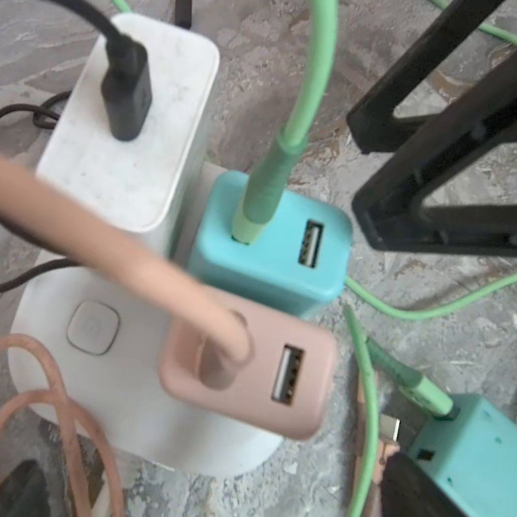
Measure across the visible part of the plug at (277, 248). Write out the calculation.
Physical size ≈ 4.0 cm
Edge pixels: (201, 220), (345, 273)
Size in the image = √((345 - 201)² + (273 - 220)²) = 153 px
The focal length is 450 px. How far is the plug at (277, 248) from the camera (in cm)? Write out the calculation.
Depth = focal length × physical size / size in the image = 450 × 4.0 / 153 = 11.8 cm
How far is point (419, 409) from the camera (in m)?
0.185
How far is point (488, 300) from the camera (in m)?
0.204
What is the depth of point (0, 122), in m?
0.197
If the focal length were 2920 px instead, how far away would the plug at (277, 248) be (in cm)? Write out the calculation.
Depth = focal length × physical size / size in the image = 2920 × 4.0 / 153 = 76.3 cm
